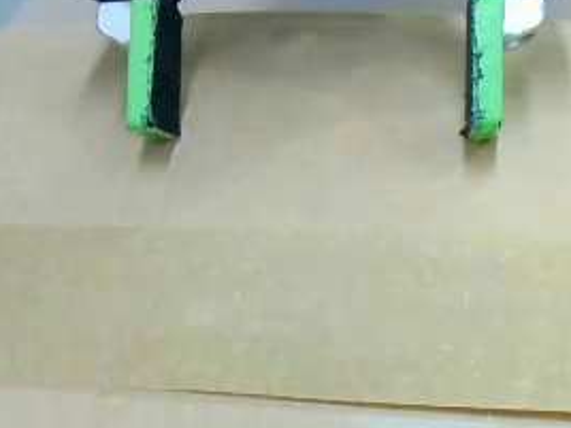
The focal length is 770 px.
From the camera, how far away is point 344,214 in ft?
0.638

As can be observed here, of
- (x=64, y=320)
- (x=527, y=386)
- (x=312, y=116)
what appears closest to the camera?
(x=527, y=386)

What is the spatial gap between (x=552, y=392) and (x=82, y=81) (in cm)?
17.4

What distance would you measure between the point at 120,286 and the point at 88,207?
3.1 centimetres

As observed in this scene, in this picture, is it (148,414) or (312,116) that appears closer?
(148,414)

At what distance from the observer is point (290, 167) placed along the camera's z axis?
0.681 ft

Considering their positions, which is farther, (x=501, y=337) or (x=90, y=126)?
(x=90, y=126)

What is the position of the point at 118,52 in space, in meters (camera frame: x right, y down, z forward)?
(-0.056, -0.056, 0.255)

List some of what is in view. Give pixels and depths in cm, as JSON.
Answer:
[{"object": "tape", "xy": [399, 316], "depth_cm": 17.3}]

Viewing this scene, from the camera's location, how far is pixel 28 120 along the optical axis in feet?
0.782

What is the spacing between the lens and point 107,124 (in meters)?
0.232

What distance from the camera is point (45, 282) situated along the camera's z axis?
7.65 inches

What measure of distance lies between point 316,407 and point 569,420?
5.4 cm

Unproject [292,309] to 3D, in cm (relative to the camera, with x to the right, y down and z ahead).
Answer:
(0.2, 2.2, 17.8)

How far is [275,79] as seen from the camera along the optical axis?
0.233m

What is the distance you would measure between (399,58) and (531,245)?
79mm

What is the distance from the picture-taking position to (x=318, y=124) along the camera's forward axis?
0.712 ft

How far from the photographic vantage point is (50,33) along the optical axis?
10.66 inches
